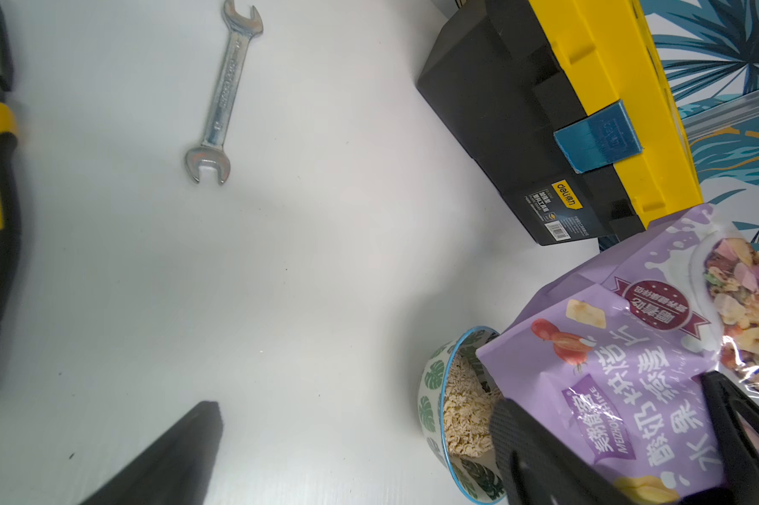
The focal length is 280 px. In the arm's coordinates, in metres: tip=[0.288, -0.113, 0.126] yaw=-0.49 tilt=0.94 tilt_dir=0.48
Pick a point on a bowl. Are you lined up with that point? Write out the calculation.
Bowl: pixel (475, 472)
Where the gripper would land if lowered vertically: (247, 374)
Gap right in the image ≈ 0.175 m
Gap up in the image ≈ -0.080 m
Image right, in the arm's axes = (cos(yaw), sin(yaw)) = (cos(-0.49), sin(-0.49)) = (0.882, -0.471)
Image up, in the arm's axes = (-sin(yaw), cos(yaw)) = (0.471, 0.882)
Move = gap right · image right + gap up · image up = 0.175 · (0.882, -0.471) + (-0.080) · (0.471, 0.882) = (0.117, -0.153) m
Target = tip + move = (0.288, -0.113) + (0.117, -0.153) = (0.405, -0.266) m
Distance to move = √(0.117² + (-0.153)²) = 0.193 m
Lined up (within 0.02 m)? 0.193 ≥ 0.02, so no
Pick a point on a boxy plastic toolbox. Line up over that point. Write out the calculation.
Boxy plastic toolbox: pixel (534, 61)
Where the gripper would land if lowered vertically: (247, 374)
Gap right in the image ≈ 0.206 m
Gap up in the image ≈ 0.255 m
Image right, in the arm's axes = (cos(yaw), sin(yaw)) = (cos(-0.49), sin(-0.49)) = (0.882, -0.471)
Image up, in the arm's axes = (-sin(yaw), cos(yaw)) = (0.471, 0.882)
Move = gap right · image right + gap up · image up = 0.206 · (0.882, -0.471) + 0.255 · (0.471, 0.882) = (0.302, 0.128) m
Target = tip + move = (0.288, -0.113) + (0.302, 0.128) = (0.590, 0.015) m
Distance to move = √(0.302² + 0.128²) = 0.328 m
Lined up already (within 0.02 m)? 0.328 ≥ 0.02, so no
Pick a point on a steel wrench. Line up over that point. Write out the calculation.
Steel wrench: pixel (206, 155)
Where the gripper would land if lowered vertically: (247, 374)
Gap right in the image ≈ -0.039 m
Gap up in the image ≈ 0.130 m
Image right, in the arm's axes = (cos(yaw), sin(yaw)) = (cos(-0.49), sin(-0.49)) = (0.882, -0.471)
Image up, in the arm's axes = (-sin(yaw), cos(yaw)) = (0.471, 0.882)
Move = gap right · image right + gap up · image up = -0.039 · (0.882, -0.471) + 0.130 · (0.471, 0.882) = (0.027, 0.133) m
Target = tip + move = (0.288, -0.113) + (0.027, 0.133) = (0.315, 0.020) m
Distance to move = √(0.027² + 0.133²) = 0.136 m
Lined up already (within 0.02 m)? 0.136 ≥ 0.02, so no
